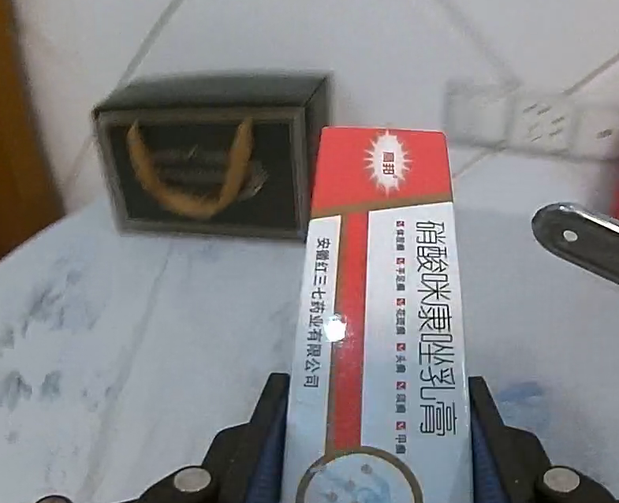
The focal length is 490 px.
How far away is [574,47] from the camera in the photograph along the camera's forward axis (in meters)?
0.456

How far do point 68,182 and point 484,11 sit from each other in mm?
663

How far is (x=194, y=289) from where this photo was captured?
20.11 inches

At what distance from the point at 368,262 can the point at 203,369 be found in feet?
1.149

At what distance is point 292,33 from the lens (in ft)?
1.738

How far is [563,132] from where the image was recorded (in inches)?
20.17

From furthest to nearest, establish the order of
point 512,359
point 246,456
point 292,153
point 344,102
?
point 344,102 → point 292,153 → point 512,359 → point 246,456

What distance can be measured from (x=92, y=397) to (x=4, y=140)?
1.408ft

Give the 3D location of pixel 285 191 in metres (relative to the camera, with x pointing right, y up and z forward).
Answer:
(-0.027, 0.065, 0.523)

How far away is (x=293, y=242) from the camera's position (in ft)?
1.848

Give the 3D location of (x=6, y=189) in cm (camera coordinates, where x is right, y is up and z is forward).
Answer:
(-46.6, 9.5, 63.3)

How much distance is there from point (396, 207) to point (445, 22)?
1.519 feet

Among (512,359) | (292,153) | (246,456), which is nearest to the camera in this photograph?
(246,456)

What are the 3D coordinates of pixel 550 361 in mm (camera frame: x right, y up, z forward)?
(217, -100, 394)

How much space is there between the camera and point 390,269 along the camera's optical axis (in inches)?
4.01

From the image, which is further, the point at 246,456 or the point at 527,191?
the point at 527,191

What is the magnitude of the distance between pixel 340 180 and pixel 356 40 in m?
0.462

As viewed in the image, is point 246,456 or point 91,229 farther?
point 91,229

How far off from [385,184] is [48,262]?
585 mm

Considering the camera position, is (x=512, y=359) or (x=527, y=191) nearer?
(x=512, y=359)

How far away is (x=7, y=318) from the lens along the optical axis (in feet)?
1.597

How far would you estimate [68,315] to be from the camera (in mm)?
487

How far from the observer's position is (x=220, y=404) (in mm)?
388
